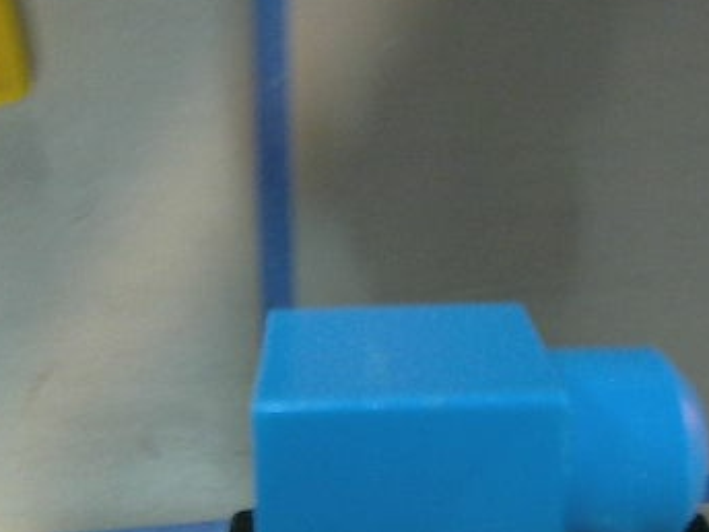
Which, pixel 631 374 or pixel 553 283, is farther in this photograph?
pixel 553 283

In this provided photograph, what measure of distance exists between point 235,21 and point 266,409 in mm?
160

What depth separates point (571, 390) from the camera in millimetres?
132

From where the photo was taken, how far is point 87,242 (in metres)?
0.268

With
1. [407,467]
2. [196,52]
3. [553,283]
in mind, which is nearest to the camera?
[407,467]

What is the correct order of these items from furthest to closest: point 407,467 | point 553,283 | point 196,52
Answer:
point 553,283
point 196,52
point 407,467

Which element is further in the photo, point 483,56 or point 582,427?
point 483,56

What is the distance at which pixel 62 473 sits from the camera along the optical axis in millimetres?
287

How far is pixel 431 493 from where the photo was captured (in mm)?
119

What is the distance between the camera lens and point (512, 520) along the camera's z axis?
0.394 ft

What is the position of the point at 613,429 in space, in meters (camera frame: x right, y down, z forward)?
(0.035, 0.022, 0.129)

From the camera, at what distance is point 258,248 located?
0.886 feet

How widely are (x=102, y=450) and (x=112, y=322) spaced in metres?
0.039

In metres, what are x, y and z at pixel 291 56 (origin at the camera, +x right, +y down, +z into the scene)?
(-0.017, -0.056, 0.256)

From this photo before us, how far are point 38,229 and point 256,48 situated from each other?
3.07 inches

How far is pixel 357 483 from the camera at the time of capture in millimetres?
118

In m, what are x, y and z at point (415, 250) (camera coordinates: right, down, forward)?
(0.017, -0.004, 0.272)

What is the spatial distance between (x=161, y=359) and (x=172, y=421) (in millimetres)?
19

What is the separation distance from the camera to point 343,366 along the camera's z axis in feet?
0.407

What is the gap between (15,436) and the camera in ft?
0.930

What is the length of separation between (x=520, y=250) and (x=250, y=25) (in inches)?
3.87

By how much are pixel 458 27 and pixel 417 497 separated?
0.544 ft
